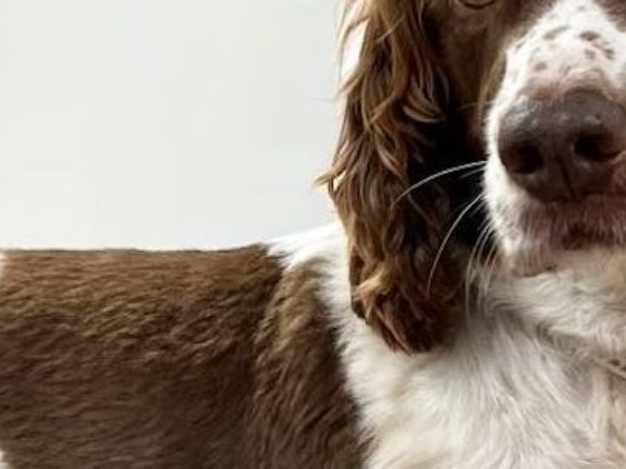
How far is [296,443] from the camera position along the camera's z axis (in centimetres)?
127

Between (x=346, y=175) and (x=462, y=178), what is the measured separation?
0.28ft

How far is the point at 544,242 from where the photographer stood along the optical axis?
3.73ft

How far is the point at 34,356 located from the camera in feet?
4.25

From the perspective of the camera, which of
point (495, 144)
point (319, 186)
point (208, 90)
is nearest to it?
point (495, 144)

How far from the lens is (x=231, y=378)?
51.1 inches

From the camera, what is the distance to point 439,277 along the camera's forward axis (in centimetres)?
126

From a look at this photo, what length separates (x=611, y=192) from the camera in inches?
44.2

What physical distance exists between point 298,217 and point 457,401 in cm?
213

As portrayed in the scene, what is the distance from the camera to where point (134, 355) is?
51.2 inches

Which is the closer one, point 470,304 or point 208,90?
point 470,304

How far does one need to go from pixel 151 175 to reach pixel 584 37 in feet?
7.52

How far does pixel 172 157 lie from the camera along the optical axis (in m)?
3.39

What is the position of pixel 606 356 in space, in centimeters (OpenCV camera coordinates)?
(20, 9, 125)

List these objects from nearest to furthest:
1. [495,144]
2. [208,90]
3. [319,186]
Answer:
[495,144] → [319,186] → [208,90]

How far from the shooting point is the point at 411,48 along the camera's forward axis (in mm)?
1320

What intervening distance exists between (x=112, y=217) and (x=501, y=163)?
2.34 meters

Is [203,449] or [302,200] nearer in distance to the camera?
[203,449]

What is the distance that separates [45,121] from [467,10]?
2230 mm

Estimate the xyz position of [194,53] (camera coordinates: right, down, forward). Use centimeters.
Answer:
(-23, -34, 336)

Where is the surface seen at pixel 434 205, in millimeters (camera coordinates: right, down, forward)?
(89, -21, 1304)

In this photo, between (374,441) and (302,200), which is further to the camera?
(302,200)

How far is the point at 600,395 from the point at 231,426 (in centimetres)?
26
